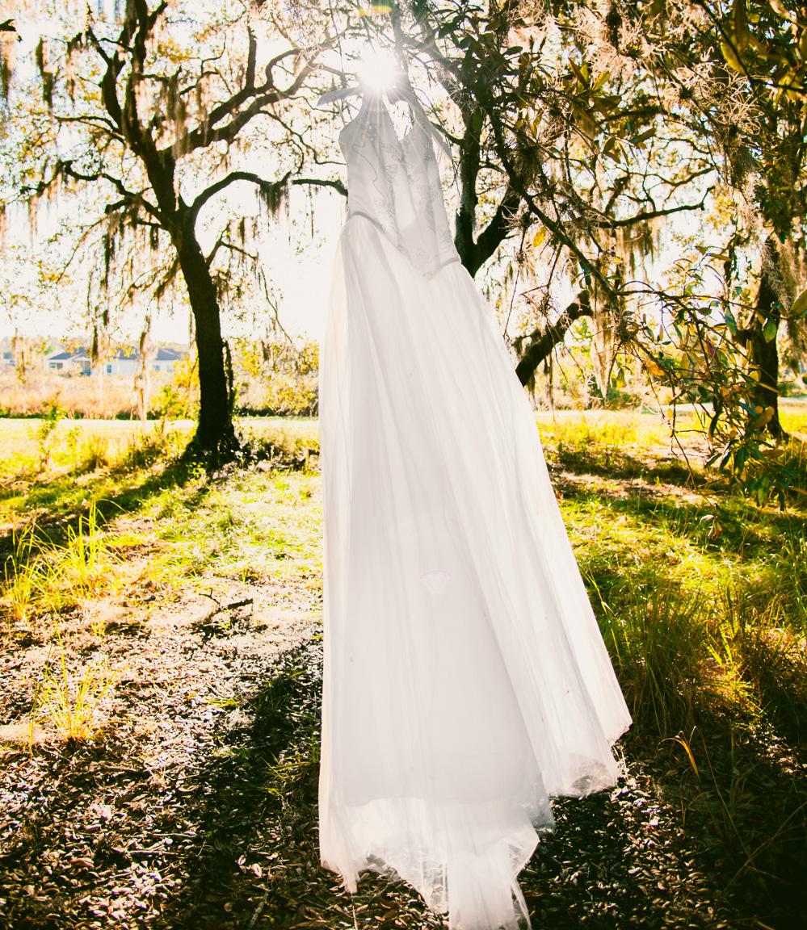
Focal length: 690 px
Query: How long is the dress bodice at (398, 183) physically?
[A] 8.2 ft
[B] 3.8 ft
[C] 1.7 ft
Result: C
Query: From where this photo was taken, how far away is the dress bodice at (398, 183)?
[A] 3.4 ft
[B] 6.2 ft
Result: B
